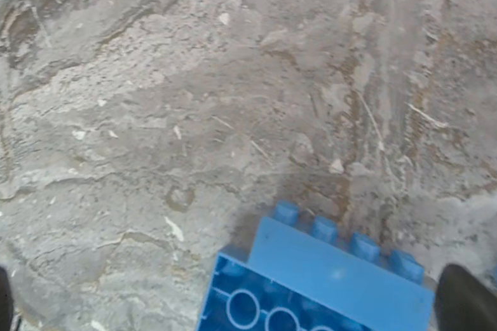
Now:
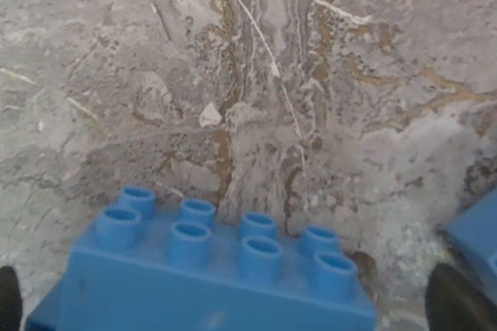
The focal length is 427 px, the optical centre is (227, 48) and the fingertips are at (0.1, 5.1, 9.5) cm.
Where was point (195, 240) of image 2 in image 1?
[328, 229]
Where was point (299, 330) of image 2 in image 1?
[388, 291]
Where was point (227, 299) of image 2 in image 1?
[347, 263]
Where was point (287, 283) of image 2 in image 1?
[382, 264]
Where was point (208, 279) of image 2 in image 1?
[336, 249]
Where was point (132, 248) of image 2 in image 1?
[293, 225]
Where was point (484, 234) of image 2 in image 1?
out of view
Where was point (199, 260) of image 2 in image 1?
[330, 239]
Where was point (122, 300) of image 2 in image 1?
[287, 251]
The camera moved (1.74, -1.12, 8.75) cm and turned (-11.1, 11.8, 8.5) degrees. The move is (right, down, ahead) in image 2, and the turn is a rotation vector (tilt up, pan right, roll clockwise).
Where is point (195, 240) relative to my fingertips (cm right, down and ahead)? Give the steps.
In image 1: (328, 229)
Lens distortion: small
Corrected for the turn = (328, 229) rotated by (11.1, -11.8, -8.5) degrees = (253, 125)
Parallax in y = 125 - 240 = -115 px
Pixels from centre = 125 - 48 = 77 px
Depth = (focal length · move down - pixels from centre · move ahead) / parallax = (427 · (-1.12) - 77 · 8.75) / (-115) = (-478.24 - 673.75) / (-115) = -1151.99 / (-115) = 10.0 cm
Right of the camera ≈ -0.7 cm
Down from the camera ≈ 4.2 cm
Offset = (right, down, depth) - fingertips = (-0.7, 4.2, 10.0) - (0.1, 5.1, 9.5) = (-0.8, -0.9, 0.5) cm
Would closing now pinch that exact spot? maybe
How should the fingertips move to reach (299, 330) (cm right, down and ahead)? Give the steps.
In image 1: (388, 291)
Lens distortion: small
Corrected for the turn = (388, 291) rotated by (11.1, -11.8, -8.5) degrees = (309, 165)
Parallax in y = 165 - 330 = -165 px
Pixels from centre = 165 - 48 = 117 px
Depth = (focal length · move down - pixels from centre · move ahead) / parallax = (427 · (-1.12) - 117 · 8.75) / (-165) = (-478.24 - 1023.75) / (-165) = -1501.99 / (-165) = 9.1 cm
Right of the camera ≈ 1.6 cm
Down from the camera ≈ 5.6 cm
Offset = (right, down, depth) - fingertips = (1.6, 5.6, 9.1) - (0.1, 5.1, 9.5) = (1.5, 0.5, -0.4) cm
Would closing now pinch that exact spot? yes
